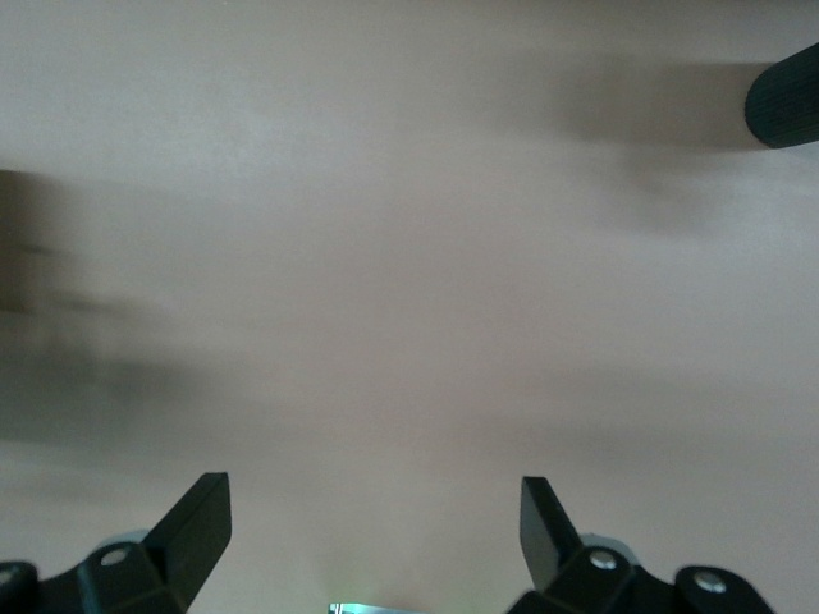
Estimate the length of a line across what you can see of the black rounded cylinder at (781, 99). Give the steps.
Actual size ≈ 8.9 cm
Endpoints: (781, 62), (781, 147)
Size in the image = 147 − 62 = 85 px
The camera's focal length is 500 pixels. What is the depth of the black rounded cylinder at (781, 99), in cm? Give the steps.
Depth = focal length × actual size ÷ size in the image = 500 × 8.9 ÷ 85 = 52.4 cm
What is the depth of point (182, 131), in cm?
59.7
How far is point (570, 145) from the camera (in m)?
0.584
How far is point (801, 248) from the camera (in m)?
0.594
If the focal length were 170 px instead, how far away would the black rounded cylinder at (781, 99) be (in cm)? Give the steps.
Depth = focal length × actual size ÷ size in the image = 170 × 8.9 ÷ 85 = 17.8 cm
